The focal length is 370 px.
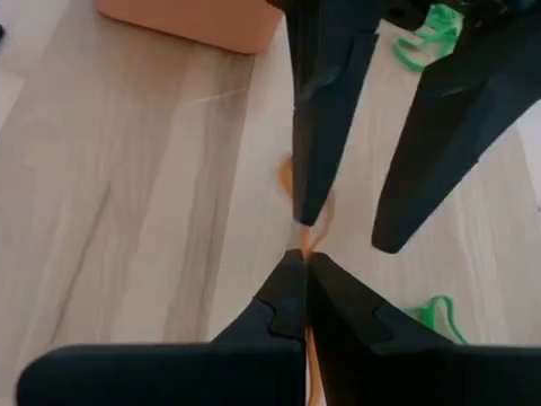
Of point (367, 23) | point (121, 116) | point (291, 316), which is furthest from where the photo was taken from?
point (121, 116)

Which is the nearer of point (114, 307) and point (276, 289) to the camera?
point (276, 289)

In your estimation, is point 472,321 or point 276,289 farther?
point 472,321

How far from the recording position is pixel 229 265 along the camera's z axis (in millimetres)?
208

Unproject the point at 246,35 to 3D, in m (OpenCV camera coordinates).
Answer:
(-0.017, -0.118, 0.257)

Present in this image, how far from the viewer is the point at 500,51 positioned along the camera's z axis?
9.7 cm

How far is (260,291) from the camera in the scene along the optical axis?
79mm

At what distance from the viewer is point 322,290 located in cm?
8.3

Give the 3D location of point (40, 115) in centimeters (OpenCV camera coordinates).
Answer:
(-14.0, -5.3, 22.2)

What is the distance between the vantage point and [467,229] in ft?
0.838

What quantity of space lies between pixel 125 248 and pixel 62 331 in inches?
1.93

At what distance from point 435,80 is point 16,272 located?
0.683 ft

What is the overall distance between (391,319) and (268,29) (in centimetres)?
24.0

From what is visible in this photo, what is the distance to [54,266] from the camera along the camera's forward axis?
7.41 inches

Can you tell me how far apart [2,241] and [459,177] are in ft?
0.693

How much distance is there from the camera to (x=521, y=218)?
27.1cm

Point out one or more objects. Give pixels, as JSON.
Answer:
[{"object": "orange band", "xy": [307, 239]}]

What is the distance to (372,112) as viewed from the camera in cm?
28.4
